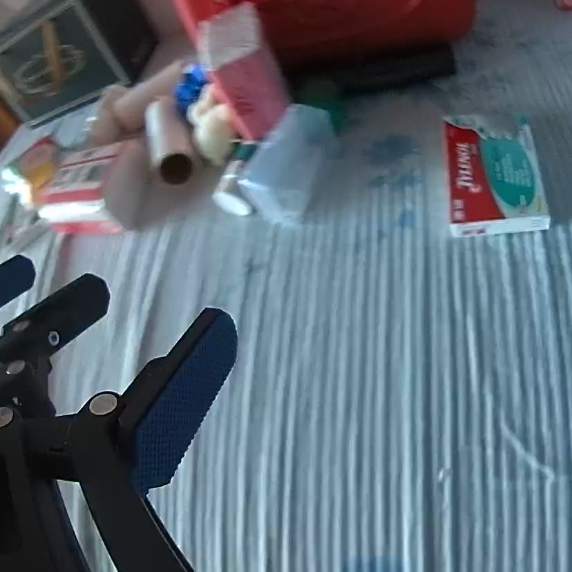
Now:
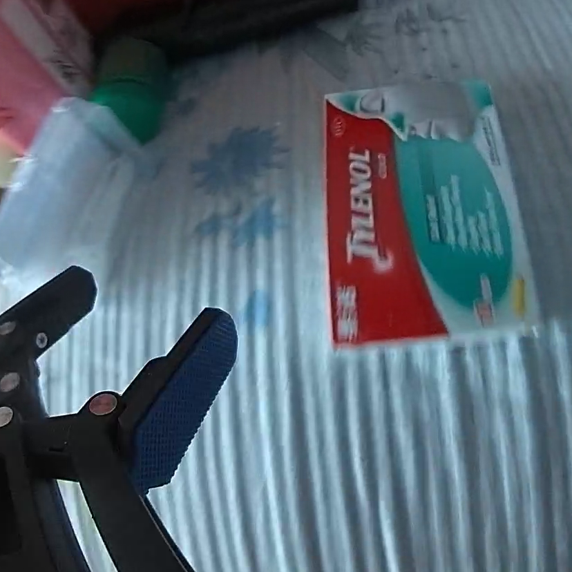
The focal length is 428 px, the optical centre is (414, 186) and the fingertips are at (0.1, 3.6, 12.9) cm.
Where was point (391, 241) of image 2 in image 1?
[478, 180]
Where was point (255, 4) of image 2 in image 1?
[397, 66]
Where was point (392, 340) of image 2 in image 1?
[480, 221]
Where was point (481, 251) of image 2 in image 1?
[520, 184]
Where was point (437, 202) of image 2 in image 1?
[500, 164]
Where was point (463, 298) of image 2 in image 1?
[512, 203]
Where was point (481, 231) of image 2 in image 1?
[521, 177]
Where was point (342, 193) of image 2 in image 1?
[454, 160]
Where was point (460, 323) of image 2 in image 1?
[511, 213]
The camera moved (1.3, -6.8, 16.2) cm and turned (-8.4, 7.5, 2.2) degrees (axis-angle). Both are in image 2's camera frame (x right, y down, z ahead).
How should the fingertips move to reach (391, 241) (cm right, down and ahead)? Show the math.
In image 1: (478, 180)
Lens distortion: small
Corrected for the turn = (478, 180) rotated by (8.4, -7.5, -2.2) degrees = (420, 116)
Shift in y = 116 - 241 = -125 px
Pixels from centre = 116 - 186 = -70 px
Depth = (focal length · move down - pixels from centre · move ahead) / shift = (428 · (-6.8) - (-70) · 16.2) / (-125) = (-2910.4 - (-1134)) / (-125) = -1776.4 / (-125) = 14.2 cm
Right of the camera = (x - centre x) · depth / focal length = (391 - 414) · 14.2 / 428 = -0.8 cm
Down from the camera = (y - centre y) · depth / focal length = (241 - 186) · 14.2 / 428 = 1.8 cm
Offset = (right, down, depth) - fingertips = (-0.8, 1.8, 14.2) - (0.1, 3.6, 12.9) = (-0.9, -1.8, 1.3) cm
Between the fingers? no
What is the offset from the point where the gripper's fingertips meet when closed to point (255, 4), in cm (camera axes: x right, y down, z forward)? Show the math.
In image 1: (397, 66)
Lens distortion: too large to triangulate
Depth ≈ 19.6 cm
Right of the camera ≈ -8.2 cm
Down from the camera ≈ -9.4 cm
Offset = (right, down, depth) - fingertips = (-8.2, -9.4, 19.6) - (0.1, 3.6, 12.9) = (-8.3, -13.0, 6.7) cm
Between the fingers? no
